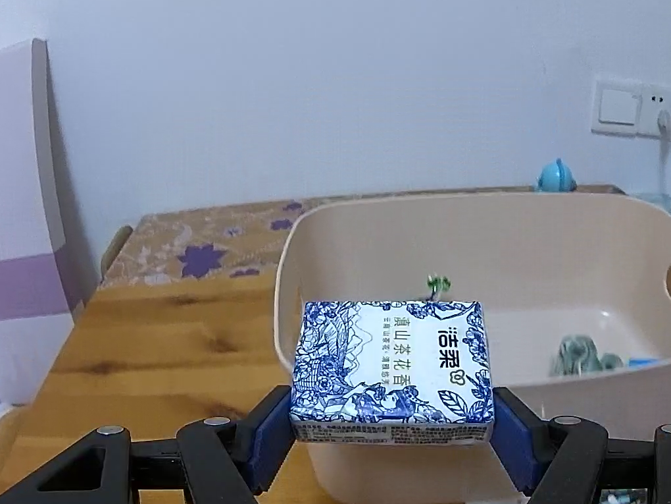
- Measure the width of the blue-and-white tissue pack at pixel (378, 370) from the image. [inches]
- roughly 2.3 in
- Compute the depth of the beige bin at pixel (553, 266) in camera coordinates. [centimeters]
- roughly 41.4 cm
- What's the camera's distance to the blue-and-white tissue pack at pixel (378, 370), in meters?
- roughly 0.145 m
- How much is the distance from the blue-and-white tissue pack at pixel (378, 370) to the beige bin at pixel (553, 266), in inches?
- roughly 12.1 in
